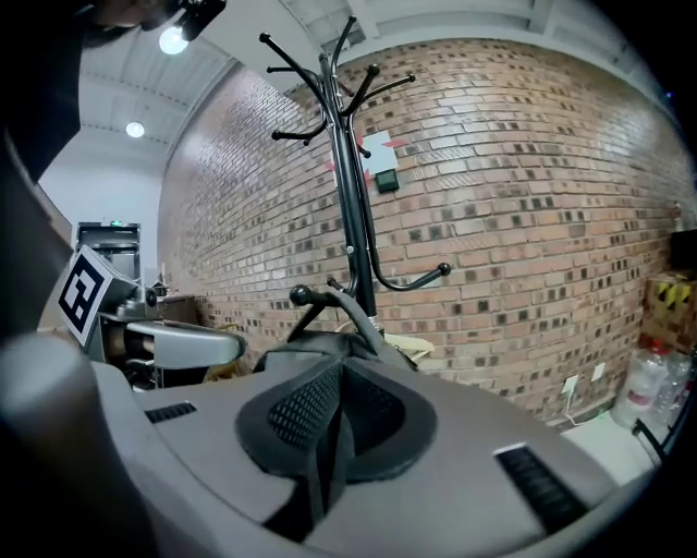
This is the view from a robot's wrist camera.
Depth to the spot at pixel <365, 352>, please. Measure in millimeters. Roughly 184 mm.
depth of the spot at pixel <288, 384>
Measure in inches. Roughly 2.7 in.
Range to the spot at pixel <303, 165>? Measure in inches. 29.9 in.
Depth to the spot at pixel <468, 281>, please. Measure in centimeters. It's 51.8 cm away.
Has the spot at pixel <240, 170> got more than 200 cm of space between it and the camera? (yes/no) No
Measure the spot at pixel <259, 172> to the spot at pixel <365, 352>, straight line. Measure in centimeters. Roughly 121.7 cm.
